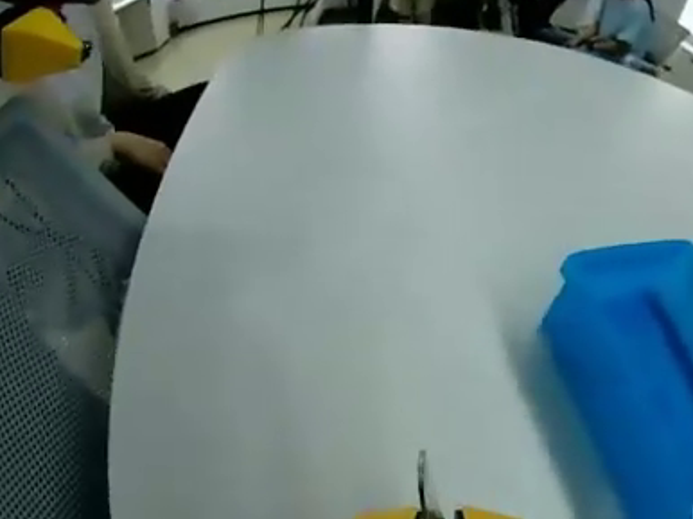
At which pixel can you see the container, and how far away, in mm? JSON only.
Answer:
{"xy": [674, 394], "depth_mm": 153}

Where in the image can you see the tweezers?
[421, 483]

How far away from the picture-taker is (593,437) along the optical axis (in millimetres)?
145

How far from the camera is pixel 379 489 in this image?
0.471ft

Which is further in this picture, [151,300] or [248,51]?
[248,51]

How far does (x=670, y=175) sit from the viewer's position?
0.311 m

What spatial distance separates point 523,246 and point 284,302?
0.156m

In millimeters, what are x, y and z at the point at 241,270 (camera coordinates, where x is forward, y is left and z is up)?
(227, 65, -5)

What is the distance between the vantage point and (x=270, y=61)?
462mm

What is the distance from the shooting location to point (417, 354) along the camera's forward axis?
0.185 metres

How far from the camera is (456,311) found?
201 mm

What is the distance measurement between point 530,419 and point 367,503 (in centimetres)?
9.1

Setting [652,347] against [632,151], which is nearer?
[652,347]

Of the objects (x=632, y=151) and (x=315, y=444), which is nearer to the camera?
(x=315, y=444)

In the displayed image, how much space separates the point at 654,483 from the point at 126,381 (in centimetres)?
26.9

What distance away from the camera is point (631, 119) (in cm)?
39.7

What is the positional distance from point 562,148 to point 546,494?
0.316 m

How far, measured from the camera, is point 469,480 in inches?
5.60

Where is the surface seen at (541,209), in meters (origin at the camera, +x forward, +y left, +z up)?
(0.257, -0.143, 0.042)
